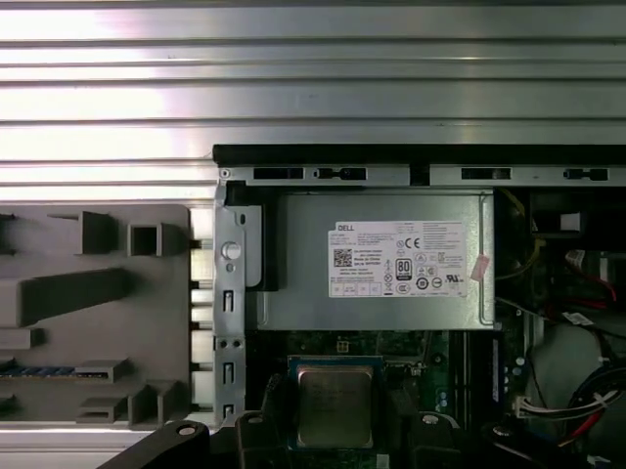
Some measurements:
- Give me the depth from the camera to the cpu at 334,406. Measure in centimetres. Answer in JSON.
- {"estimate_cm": 15.2}
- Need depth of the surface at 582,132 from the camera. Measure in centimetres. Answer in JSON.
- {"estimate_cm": 37.3}
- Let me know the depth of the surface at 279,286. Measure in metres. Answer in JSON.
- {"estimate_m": 0.217}
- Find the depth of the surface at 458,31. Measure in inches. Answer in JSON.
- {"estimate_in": 14.8}
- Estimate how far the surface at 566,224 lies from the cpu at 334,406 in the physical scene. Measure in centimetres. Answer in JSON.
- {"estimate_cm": 17.3}
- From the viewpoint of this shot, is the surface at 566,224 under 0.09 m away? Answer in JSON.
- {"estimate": false}
